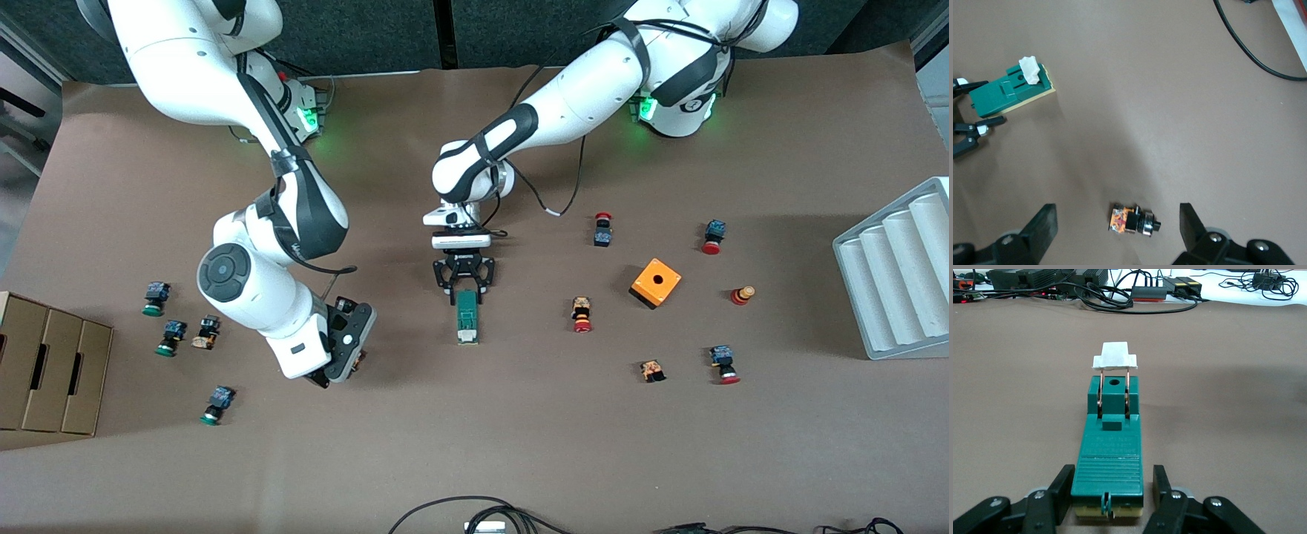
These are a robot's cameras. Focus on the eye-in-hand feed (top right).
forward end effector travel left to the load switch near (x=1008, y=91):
17.9 cm
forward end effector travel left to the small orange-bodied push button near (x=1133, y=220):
14.7 cm
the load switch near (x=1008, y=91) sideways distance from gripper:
left 17.8 cm
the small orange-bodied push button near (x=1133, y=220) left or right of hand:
right
